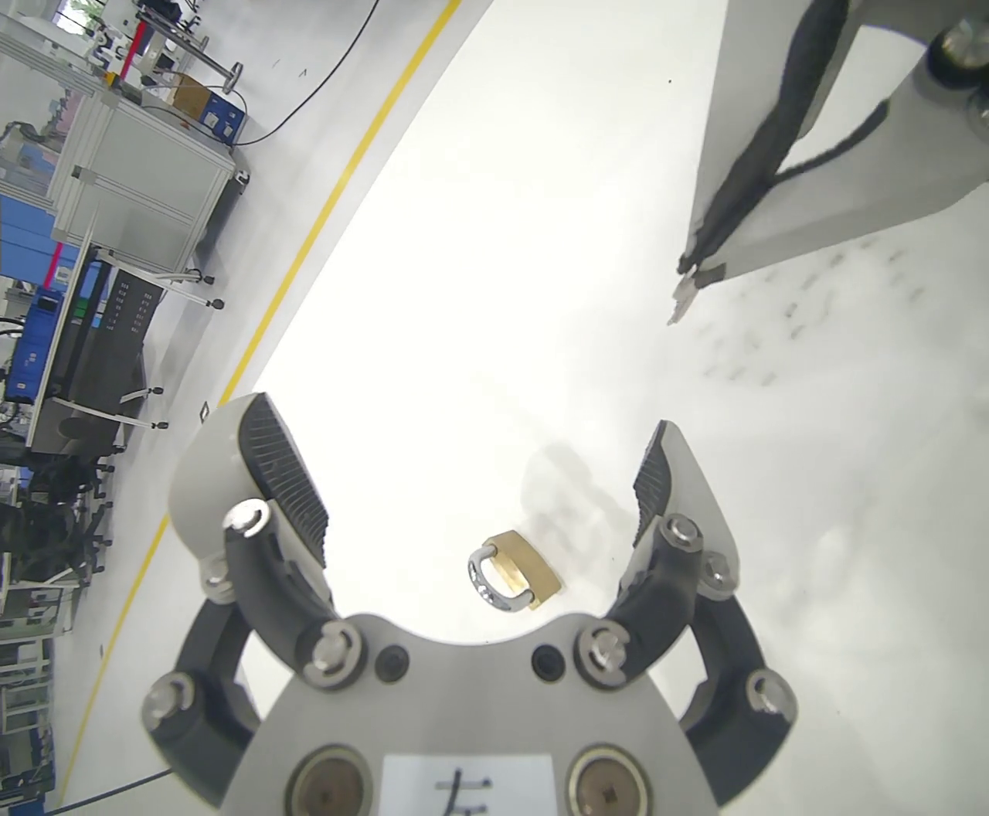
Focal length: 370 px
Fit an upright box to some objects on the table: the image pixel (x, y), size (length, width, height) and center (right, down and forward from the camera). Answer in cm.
brass padlock: [521, 567], [4.3, 3.1, 3.6], [1.3, 9.7, 21.5] cm

